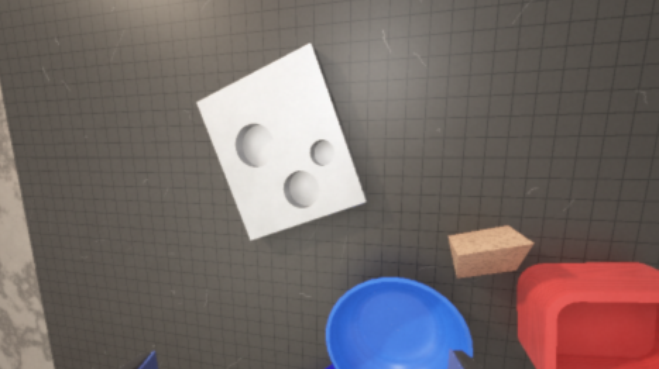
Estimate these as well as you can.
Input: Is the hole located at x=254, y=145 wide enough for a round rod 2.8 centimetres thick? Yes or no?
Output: yes
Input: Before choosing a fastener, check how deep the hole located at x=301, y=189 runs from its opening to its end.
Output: approximately 1.5 centimetres
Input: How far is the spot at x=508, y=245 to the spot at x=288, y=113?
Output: approximately 19.9 centimetres
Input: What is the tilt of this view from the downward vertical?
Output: approximately 15°
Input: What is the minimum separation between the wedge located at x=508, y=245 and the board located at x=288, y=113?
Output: approximately 7.5 centimetres
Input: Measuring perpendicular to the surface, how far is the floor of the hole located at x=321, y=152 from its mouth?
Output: approximately 1.5 centimetres
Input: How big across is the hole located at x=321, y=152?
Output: approximately 2.3 centimetres
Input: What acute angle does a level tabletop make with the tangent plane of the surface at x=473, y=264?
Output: approximately 54°
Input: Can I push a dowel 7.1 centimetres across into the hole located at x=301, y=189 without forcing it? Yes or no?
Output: no
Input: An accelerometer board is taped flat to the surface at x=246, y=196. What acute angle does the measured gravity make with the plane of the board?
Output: approximately 90°
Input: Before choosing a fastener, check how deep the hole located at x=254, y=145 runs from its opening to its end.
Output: approximately 1.3 centimetres
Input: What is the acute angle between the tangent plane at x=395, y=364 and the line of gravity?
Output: approximately 56°
